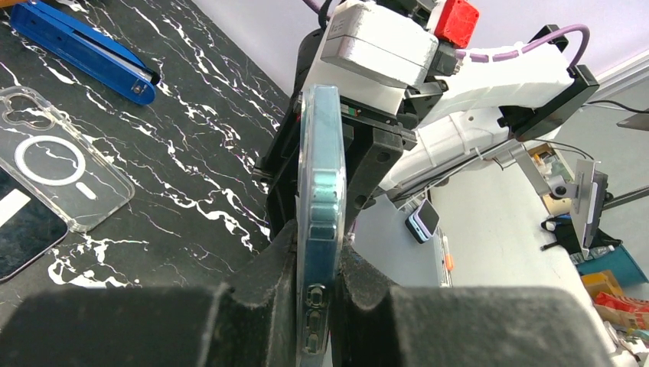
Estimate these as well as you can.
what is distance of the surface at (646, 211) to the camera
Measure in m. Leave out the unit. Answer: 2.25
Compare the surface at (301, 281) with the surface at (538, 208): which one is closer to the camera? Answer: surface at (301, 281)
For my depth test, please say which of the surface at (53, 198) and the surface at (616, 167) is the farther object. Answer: surface at (616, 167)
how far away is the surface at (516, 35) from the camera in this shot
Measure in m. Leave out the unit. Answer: 0.63
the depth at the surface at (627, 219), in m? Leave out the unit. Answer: 2.28
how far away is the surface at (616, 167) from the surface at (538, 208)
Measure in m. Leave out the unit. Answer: 0.68
